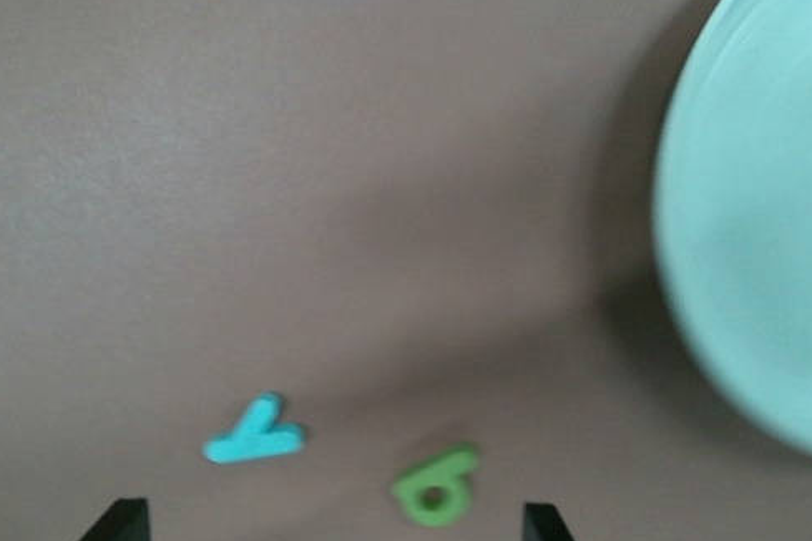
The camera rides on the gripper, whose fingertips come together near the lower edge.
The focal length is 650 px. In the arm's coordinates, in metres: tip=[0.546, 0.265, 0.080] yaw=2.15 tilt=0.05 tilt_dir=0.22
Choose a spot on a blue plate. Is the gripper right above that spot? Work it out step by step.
Blue plate: at (784, 191)
Where the gripper would land: (357, 406)
Gap right in the picture ≈ 0.150 m
Gap up in the picture ≈ 0.080 m
Picture right, in the arm's axes = (cos(yaw), sin(yaw)) = (cos(2.15), sin(2.15)) = (-0.547, 0.837)
Picture up, in the arm's axes = (-sin(yaw), cos(yaw)) = (-0.837, -0.547)
Move = gap right * picture right + gap up * picture up = 0.150 * (-0.547, 0.837) + 0.080 * (-0.837, -0.547) = (-0.149, 0.082) m
Target = tip + move = (0.546, 0.265) + (-0.149, 0.082) = (0.397, 0.347) m
Length of the move = sqrt((-0.149)^2 + 0.082^2) = 0.170 m
Lined up (within 0.02 m)? 0.170 >= 0.02, so no
